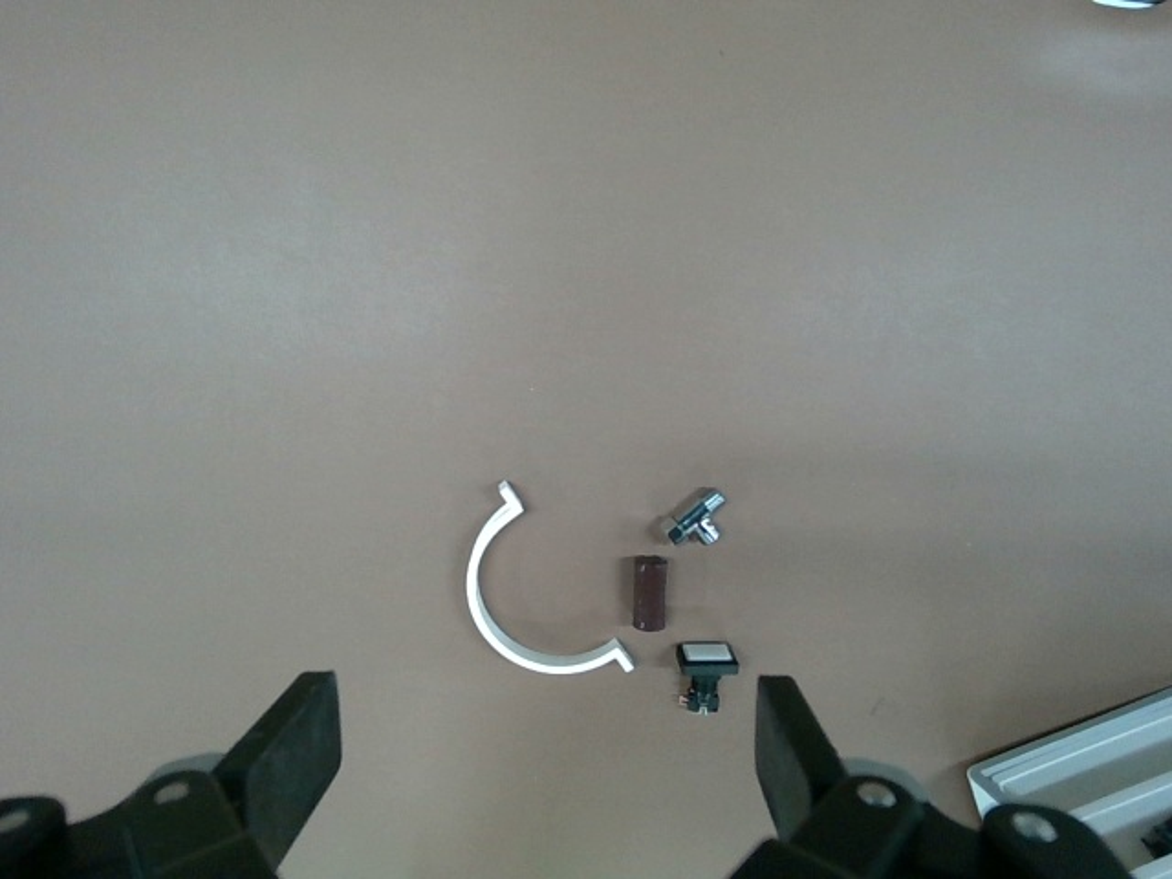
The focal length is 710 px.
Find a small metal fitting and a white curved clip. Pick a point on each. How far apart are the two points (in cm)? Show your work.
Small metal fitting: at (693, 526), depth: about 61.4 cm
White curved clip: at (612, 651), depth: about 62.6 cm
Difference across the image: about 13.1 cm
Depth difference = 62.6 - 61.4 = 1.2 cm
Straight-line distance = sqrt(difference across the image^2 + depth difference^2) = sqrt(13.1^2 + 1.2^2) = 13.2 cm
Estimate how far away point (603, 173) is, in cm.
58.8
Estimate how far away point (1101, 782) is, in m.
0.659
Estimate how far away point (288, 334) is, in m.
0.587
